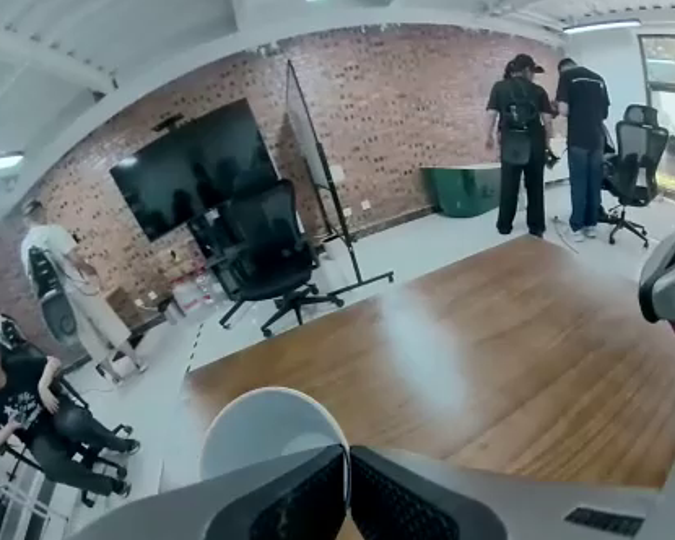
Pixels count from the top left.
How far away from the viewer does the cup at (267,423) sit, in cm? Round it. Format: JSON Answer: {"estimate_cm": 11}
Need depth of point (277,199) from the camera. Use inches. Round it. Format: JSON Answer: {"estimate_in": 71}
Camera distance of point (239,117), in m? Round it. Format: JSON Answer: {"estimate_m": 1.76}
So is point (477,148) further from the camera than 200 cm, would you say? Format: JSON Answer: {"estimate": true}
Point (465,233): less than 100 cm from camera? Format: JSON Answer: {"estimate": false}
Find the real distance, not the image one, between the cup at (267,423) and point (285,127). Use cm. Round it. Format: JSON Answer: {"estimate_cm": 297}
